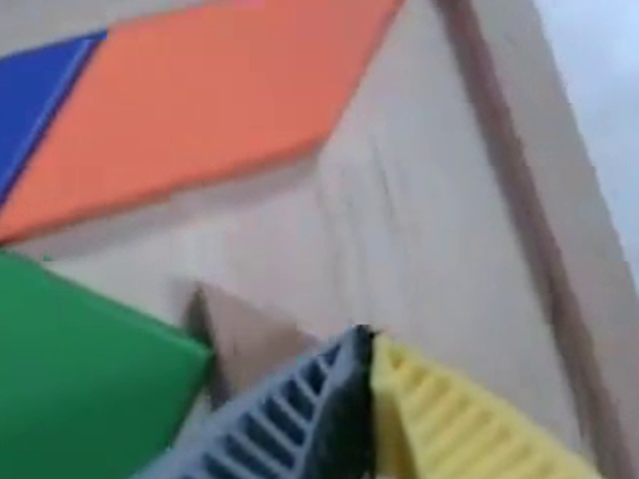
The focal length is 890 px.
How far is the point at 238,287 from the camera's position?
0.140 metres

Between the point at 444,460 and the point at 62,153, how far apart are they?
7.1 centimetres

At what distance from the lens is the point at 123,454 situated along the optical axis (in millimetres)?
130

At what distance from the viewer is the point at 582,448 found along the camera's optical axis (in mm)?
138

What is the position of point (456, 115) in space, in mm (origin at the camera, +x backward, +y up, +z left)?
(-142, 20, -22)

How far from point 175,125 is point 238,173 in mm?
12

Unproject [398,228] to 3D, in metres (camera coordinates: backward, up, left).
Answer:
(-0.141, 0.002, -0.012)

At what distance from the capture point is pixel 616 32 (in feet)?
0.473

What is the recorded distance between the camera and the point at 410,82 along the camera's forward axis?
0.142 meters

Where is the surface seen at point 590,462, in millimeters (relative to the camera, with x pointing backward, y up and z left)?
(-137, -35, -42)

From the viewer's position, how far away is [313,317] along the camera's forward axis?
0.458ft

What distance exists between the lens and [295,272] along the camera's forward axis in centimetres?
14.0

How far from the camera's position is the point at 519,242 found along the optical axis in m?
0.140

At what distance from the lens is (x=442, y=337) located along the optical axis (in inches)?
5.48

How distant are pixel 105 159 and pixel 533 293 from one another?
0.068 metres

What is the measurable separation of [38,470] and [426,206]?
2.63 inches

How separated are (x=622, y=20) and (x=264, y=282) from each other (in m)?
0.073

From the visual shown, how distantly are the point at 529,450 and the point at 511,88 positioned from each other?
0.061 meters
